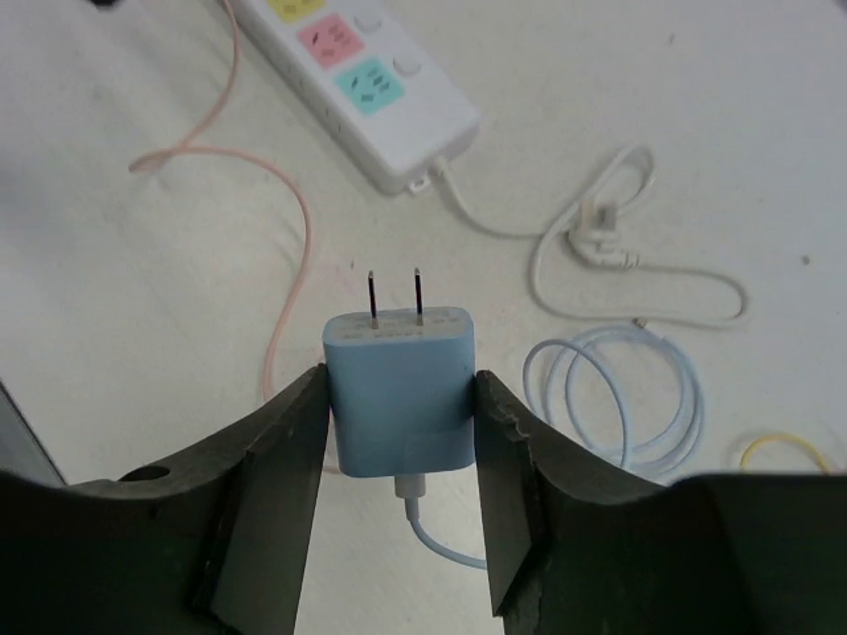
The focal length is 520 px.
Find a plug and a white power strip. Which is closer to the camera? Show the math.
Plug: pixel (401, 367), depth ~ 13.7 cm
White power strip: pixel (380, 95), depth ~ 33.3 cm
Comparison: 13.7 < 33.3
Closer to the camera: plug
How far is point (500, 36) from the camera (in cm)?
39.6
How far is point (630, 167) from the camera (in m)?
0.382
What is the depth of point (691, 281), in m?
0.366
